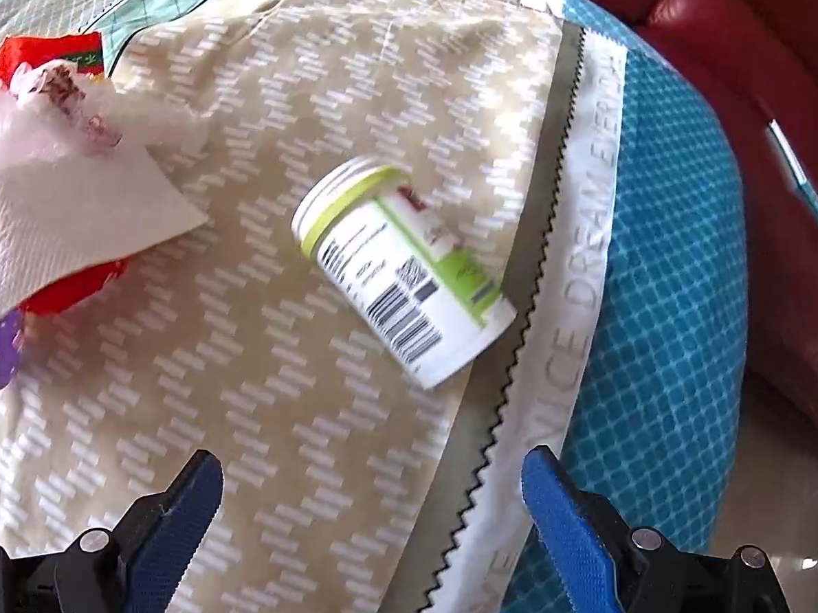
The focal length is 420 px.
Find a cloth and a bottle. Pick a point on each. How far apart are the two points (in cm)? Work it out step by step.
Cloth: at (310, 449), depth ≈ 19.0 cm
Bottle: at (405, 273), depth ≈ 17.1 cm
Difference across the image ≈ 8.8 cm
Depth difference = 19.0 - 17.1 = 1.9 cm
Total distance = √(difference across the image² + depth difference²) = √(8.8² + 1.9²) = 9.0 cm
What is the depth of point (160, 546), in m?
0.073
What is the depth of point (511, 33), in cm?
27.2
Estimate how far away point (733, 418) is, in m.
0.211
